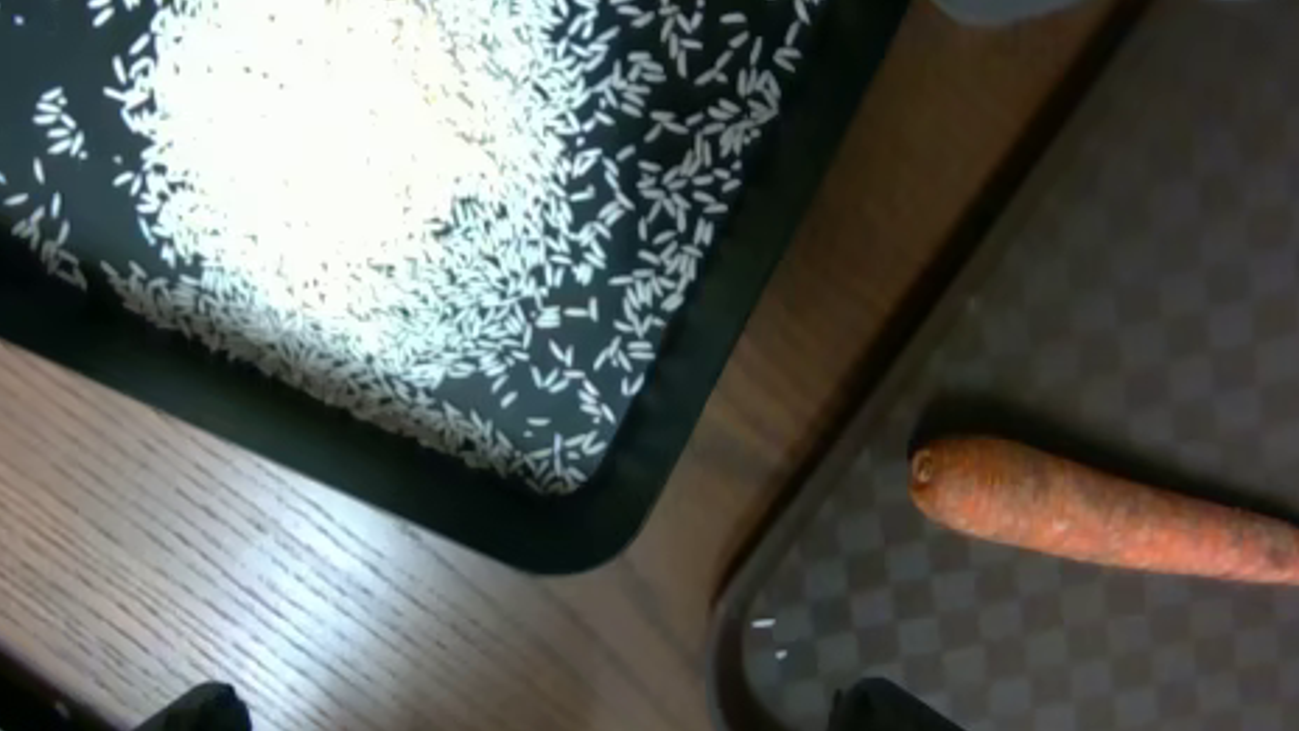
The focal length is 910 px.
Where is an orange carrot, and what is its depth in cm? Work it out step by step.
Pixel: (1020, 499)
Edge pixels: (1117, 563), (1136, 484)
Size in the image = √((1136 - 1117)² + (563 - 484)²) = 81 px
True size ≈ 2.2 cm
Distance from the camera = focal length · true size / size in the image = 910 · 2.2 / 81 = 24.7 cm
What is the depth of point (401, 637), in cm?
28.2
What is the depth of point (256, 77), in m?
0.25
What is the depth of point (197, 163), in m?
0.25
